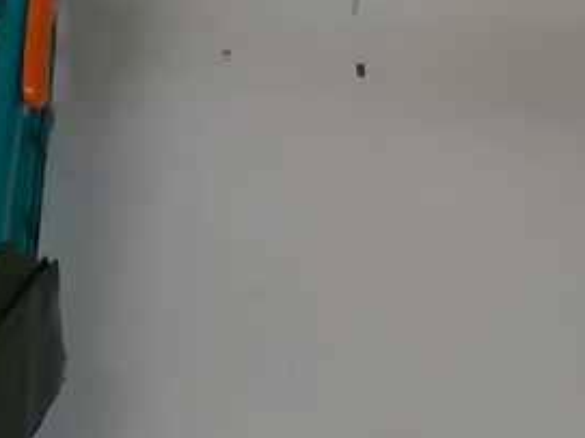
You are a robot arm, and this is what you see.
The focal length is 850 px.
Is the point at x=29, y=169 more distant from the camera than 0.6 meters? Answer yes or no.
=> no
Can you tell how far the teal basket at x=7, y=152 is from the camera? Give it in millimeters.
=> around 294 millimeters
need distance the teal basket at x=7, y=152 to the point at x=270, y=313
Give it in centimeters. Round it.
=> around 11 centimeters
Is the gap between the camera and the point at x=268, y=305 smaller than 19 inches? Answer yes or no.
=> yes
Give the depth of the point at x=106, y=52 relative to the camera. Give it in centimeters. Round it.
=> around 37 centimeters
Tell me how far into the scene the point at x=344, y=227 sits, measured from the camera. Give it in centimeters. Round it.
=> around 35 centimeters
